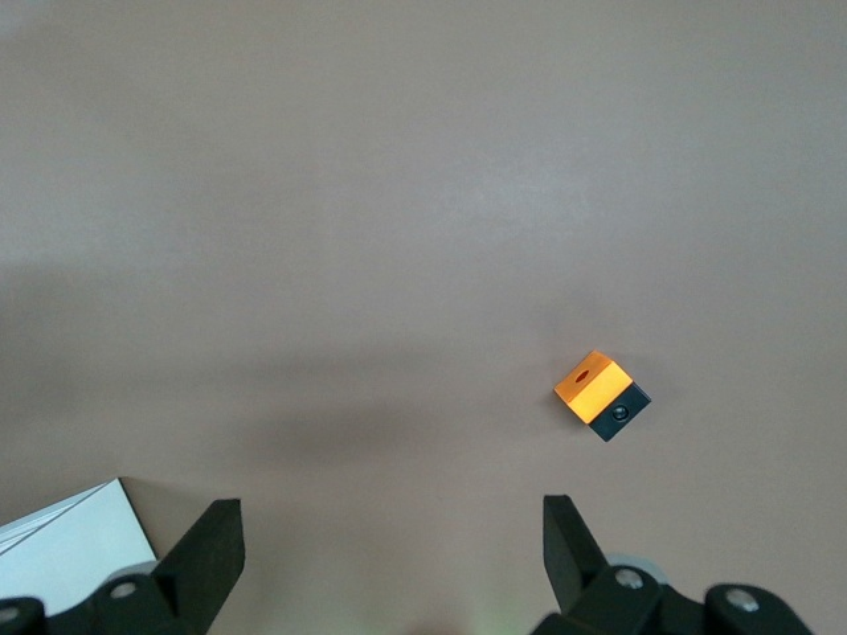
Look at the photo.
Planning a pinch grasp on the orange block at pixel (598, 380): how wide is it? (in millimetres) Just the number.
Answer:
69
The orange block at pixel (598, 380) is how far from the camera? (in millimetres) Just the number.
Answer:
572
